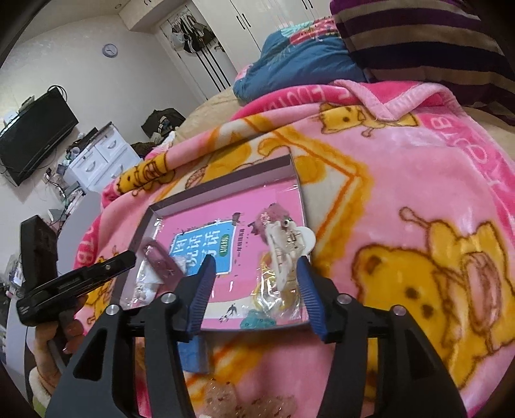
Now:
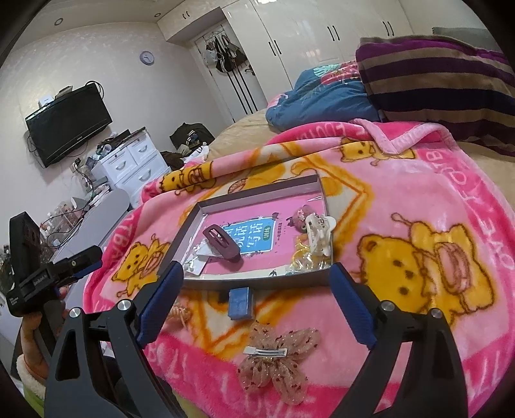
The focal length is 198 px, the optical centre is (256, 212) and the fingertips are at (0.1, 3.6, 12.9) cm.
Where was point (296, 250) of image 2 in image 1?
[261, 278]
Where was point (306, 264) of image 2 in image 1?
[274, 304]
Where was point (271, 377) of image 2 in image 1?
out of view
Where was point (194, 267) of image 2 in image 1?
[147, 294]
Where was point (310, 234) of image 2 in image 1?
[276, 256]
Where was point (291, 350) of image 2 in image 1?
out of view
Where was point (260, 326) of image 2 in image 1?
[216, 387]
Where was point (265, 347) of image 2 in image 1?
[222, 416]
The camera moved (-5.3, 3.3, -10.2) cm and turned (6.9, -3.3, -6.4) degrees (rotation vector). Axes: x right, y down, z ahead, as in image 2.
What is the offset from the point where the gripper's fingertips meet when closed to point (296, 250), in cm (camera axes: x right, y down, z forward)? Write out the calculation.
Same point in image 1: (261, 278)
Lens distortion: small
Without the rotation = (261, 278) rotated by (-6.9, 3.3, 6.4) degrees = (264, 307)
Shift in y = 307 - 250 = 57 px
Pixels from centre = 307 - 212 = 95 px
Depth = (focal length × move down - pixels from centre × move ahead) / shift = (198 × 3.3 - 95 × (-10.2)) / 57 = (653.4 - (-969)) / 57 = 1622.4 / 57 = 28.5 cm
Right of the camera ≈ 6.0 cm
Down from the camera ≈ 5.6 cm
From the fingertips = (right, down, depth) - fingertips = (6.0, 5.6, 28.5) - (0.1, 3.6, 12.9) = (5.9, 2.0, 15.6) cm
Between the fingers? no
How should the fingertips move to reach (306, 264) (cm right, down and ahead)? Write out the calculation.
Same point in image 1: (274, 304)
Lens distortion: small
Without the rotation = (274, 304) rotated by (-6.9, 3.3, 6.4) degrees = (275, 338)
Shift in y = 338 - 264 = 74 px
Pixels from centre = 338 - 212 = 126 px
Depth = (focal length × move down - pixels from centre × move ahead) / shift = (198 × 3.3 - 126 × (-10.2)) / 74 = (653.4 - (-1285.2)) / 74 = 1938.6 / 74 = 26.2 cm
Right of the camera ≈ 6.9 cm
Down from the camera ≈ 7.2 cm
From the fingertips = (right, down, depth) - fingertips = (6.9, 7.2, 26.2) - (0.1, 3.6, 12.9) = (6.8, 3.6, 13.3) cm
Between the fingers? no
